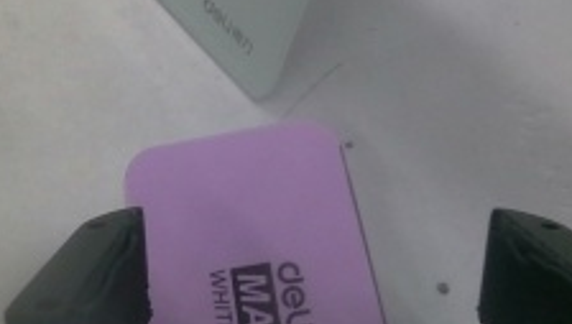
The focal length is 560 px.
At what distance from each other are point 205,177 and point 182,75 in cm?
5.6

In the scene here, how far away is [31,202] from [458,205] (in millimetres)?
117

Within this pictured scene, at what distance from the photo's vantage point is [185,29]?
17.6cm

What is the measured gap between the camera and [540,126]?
16.4 centimetres

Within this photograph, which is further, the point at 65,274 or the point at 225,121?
the point at 225,121

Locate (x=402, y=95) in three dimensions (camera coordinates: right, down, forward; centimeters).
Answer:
(3.4, -1.9, 16.8)

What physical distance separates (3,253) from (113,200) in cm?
3.2

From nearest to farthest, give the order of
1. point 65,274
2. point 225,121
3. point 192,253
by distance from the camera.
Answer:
point 65,274 < point 192,253 < point 225,121

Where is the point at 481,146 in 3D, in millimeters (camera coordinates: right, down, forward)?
(55, -4, 160)

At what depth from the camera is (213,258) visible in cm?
11.6

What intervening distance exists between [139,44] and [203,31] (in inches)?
0.84

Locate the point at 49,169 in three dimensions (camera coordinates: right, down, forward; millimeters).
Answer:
(-67, 2, 155)

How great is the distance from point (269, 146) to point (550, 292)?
6.7 cm

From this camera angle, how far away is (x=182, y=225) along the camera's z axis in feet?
0.391

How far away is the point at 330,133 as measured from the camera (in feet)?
0.420

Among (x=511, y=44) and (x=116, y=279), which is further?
(x=511, y=44)

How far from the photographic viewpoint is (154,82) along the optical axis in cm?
16.8

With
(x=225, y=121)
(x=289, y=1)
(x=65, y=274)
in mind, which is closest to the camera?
(x=65, y=274)

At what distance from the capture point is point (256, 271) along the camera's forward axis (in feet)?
0.378

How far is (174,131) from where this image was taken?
0.528ft

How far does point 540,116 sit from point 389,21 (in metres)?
0.053

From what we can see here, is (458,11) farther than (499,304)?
Yes

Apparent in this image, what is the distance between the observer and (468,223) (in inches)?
5.92
